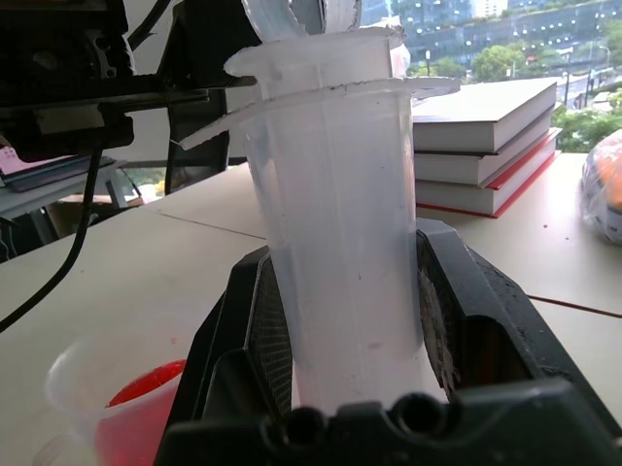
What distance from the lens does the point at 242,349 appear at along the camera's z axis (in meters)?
0.063

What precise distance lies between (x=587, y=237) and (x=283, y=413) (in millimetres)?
398

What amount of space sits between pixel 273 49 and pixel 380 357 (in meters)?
0.068

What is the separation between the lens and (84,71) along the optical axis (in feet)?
0.453

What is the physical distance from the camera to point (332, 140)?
71mm

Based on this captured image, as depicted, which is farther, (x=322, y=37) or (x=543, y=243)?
(x=543, y=243)

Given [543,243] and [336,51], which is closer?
[336,51]

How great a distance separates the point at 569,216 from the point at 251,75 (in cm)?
44.1

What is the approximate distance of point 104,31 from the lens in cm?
14.1

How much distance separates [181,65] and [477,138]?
1.204 feet

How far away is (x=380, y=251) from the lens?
78 mm

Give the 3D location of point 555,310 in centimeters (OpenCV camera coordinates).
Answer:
(18.2, 5.6, 27.8)

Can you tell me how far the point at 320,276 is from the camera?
8.0 cm

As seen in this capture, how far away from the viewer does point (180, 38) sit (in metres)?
0.145

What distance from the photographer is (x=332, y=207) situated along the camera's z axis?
75 millimetres

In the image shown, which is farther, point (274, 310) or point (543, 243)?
point (543, 243)

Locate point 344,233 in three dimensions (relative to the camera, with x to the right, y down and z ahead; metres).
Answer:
(0.008, 0.000, 0.076)
